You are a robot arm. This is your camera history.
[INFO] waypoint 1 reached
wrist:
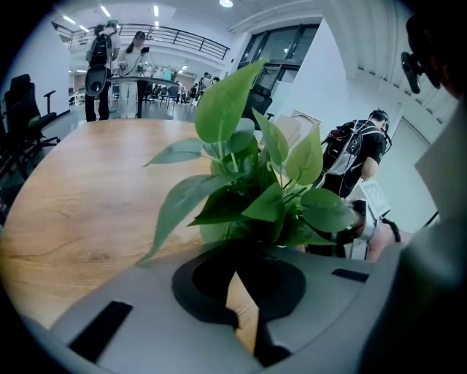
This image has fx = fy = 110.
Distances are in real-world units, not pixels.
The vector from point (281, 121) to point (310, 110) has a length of 0.7 m.
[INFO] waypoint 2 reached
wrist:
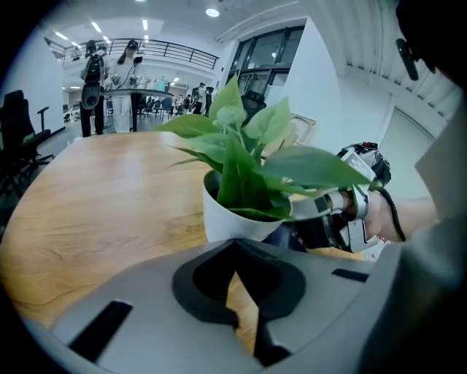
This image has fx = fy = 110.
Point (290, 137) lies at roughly 2.1 m from the camera.
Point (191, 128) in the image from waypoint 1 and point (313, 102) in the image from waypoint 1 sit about 2.8 m from each other.
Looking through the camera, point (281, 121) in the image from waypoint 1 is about 2.3 m away.
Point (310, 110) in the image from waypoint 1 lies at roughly 1.9 m from the camera.
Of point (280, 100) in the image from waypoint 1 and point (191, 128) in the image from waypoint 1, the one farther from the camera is point (280, 100) in the image from waypoint 1.
